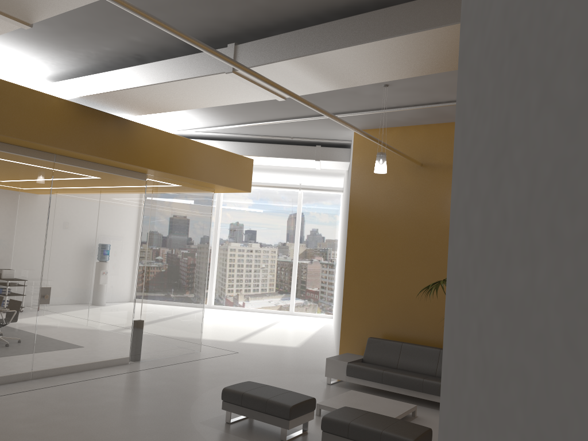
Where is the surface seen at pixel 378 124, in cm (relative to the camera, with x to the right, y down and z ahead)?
(151, -172, 911)

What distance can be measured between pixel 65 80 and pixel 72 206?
1.86 m

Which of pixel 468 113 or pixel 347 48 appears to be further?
pixel 347 48

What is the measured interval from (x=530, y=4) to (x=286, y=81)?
198 inches

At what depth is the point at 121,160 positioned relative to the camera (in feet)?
25.9

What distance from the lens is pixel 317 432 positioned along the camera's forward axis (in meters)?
6.00

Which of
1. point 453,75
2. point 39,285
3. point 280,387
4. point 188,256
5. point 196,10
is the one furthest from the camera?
point 188,256

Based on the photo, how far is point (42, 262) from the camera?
24.3 feet

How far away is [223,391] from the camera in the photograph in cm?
611

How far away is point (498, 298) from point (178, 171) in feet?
27.3

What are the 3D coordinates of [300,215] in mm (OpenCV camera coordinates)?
(209, -189, 17686)

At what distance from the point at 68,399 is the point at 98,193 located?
318cm

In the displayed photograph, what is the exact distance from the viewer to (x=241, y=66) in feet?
15.7

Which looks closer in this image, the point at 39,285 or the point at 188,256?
the point at 39,285

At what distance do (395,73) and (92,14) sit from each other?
3.33m

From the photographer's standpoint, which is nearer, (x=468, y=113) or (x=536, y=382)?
(x=536, y=382)

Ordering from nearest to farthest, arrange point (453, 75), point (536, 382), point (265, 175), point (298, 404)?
point (536, 382) → point (298, 404) → point (453, 75) → point (265, 175)

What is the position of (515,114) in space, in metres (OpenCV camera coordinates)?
(0.43, -0.21, 0.99)

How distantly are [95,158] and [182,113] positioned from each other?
221 cm

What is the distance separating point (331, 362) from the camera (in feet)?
27.2

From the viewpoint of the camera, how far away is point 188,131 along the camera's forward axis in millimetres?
10573

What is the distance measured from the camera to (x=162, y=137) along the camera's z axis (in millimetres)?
8579

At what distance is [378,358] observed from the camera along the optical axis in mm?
8429
